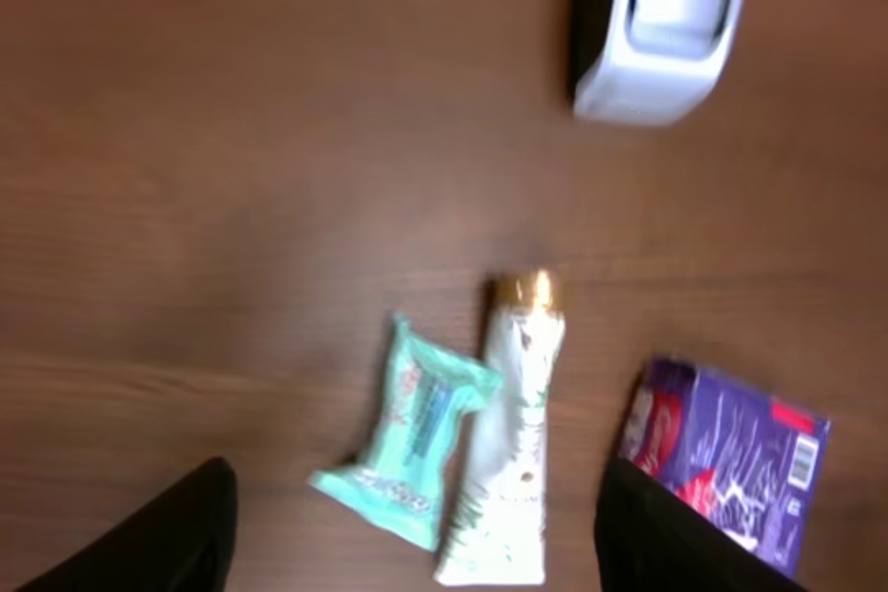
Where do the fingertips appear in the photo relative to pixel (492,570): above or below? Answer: Above.
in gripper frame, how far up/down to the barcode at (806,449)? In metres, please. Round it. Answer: Down by 0.18 metres.
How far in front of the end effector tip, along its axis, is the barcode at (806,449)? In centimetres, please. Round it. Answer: Around 21 centimetres.
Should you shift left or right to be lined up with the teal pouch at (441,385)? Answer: Right.
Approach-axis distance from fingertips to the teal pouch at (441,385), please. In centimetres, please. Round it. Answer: Around 22 centimetres.
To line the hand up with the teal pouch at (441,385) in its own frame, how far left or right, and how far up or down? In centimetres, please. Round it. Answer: Right by 2 centimetres and down by 13 centimetres.
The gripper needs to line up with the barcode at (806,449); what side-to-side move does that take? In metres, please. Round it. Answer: Right by 0.27 metres.
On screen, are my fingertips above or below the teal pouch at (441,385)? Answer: Below.
